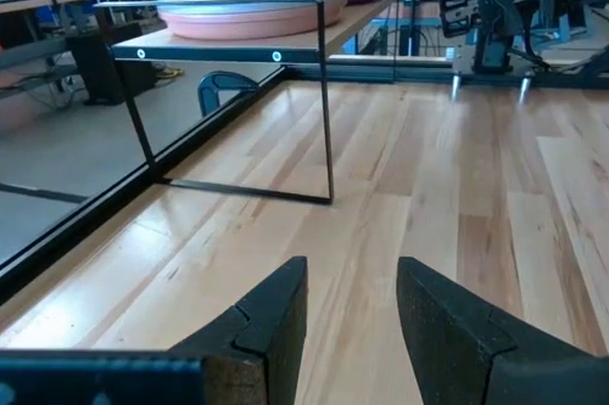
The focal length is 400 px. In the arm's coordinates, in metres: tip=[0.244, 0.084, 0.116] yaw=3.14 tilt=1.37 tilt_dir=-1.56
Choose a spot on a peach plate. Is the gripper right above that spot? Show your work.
Peach plate: pixel (274, 22)
Going straight down, the gripper lands: below the picture
Offset right in the picture ~ -0.043 m
Offset up in the picture ~ 0.242 m
Picture right, in the arm's axes = (cos(yaw), sin(yaw)) = (cos(3.14), sin(3.14)) = (-1.000, 0.002)
Picture up, in the arm's axes = (-sin(yaw), cos(yaw)) = (-0.002, -1.000)
Move = offset right * picture right + offset up * picture up = -0.043 * (-1.000, 0.002) + 0.242 * (-0.002, -1.000) = (0.043, -0.242) m
Target = tip + move = (0.244, 0.084) + (0.043, -0.242) = (0.287, -0.158) m
Length of the move = sqrt(0.043**2 + (-0.242)**2) = 0.246 m
Lined up (within 0.02 m)? 0.246 >= 0.02, so no
